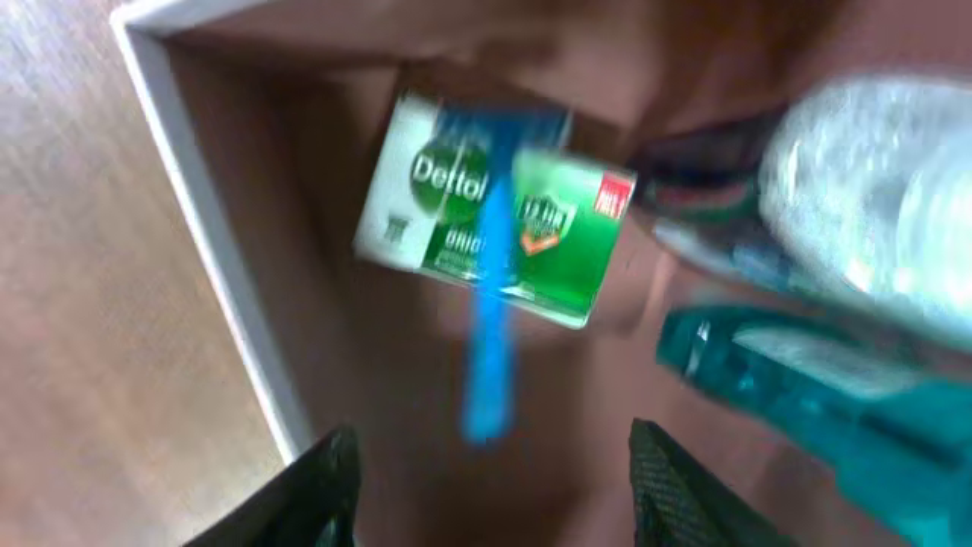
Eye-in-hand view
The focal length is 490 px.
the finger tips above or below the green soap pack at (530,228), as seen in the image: Below
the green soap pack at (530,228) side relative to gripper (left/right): Right
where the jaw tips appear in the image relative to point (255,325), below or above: Below
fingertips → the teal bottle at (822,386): 0.09 m
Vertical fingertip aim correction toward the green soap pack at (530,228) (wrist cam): Up
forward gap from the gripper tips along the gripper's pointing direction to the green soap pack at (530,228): 0.09 m
